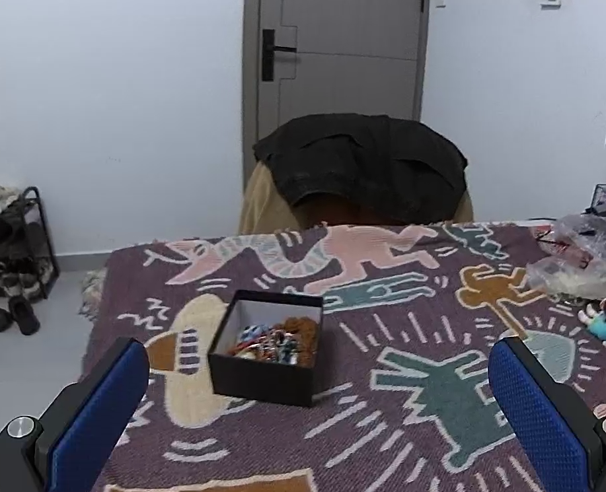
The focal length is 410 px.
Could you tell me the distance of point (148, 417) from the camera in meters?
0.36

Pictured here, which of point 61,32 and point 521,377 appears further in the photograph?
point 61,32

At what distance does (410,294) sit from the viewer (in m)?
0.56

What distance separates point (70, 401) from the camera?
8.0 centimetres

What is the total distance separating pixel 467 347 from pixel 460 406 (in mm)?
101

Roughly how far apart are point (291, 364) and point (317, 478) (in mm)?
108

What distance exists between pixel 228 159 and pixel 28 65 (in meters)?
1.06

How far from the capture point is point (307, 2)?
1.55 meters

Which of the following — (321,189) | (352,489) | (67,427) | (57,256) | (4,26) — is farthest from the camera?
(57,256)

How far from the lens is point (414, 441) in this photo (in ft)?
1.13

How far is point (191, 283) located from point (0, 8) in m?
1.73

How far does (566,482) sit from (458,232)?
69.2cm

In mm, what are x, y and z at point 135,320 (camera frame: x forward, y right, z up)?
(486, -215, -98)

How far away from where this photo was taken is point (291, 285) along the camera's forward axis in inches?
22.92

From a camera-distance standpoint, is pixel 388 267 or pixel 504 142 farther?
pixel 504 142

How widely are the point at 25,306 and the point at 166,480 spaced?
5.259 ft

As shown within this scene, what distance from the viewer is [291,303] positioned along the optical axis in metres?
0.46

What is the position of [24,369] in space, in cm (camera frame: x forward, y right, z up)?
(127.0, -108.8, -50.0)

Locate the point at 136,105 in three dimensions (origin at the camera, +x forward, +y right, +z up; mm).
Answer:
(1602, -735, 602)

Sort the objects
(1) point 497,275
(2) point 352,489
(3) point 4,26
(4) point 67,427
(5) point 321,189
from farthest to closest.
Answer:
1. (3) point 4,26
2. (5) point 321,189
3. (1) point 497,275
4. (2) point 352,489
5. (4) point 67,427

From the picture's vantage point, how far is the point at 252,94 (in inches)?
66.78

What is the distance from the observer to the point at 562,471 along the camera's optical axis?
2.56 inches
